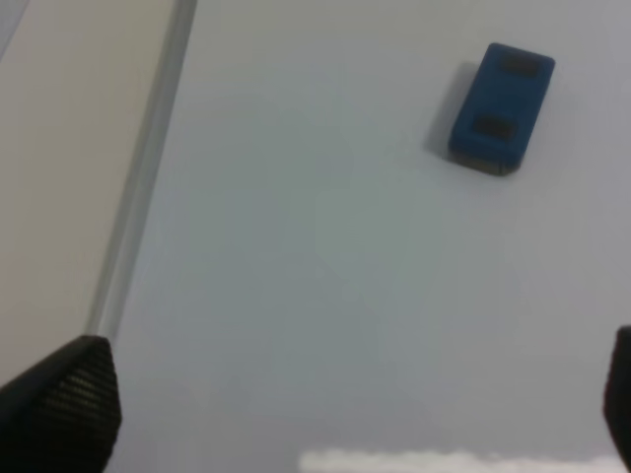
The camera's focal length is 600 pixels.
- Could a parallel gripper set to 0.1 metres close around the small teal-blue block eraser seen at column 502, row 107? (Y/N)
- Y
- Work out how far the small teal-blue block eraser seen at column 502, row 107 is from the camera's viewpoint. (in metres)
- 0.447 metres
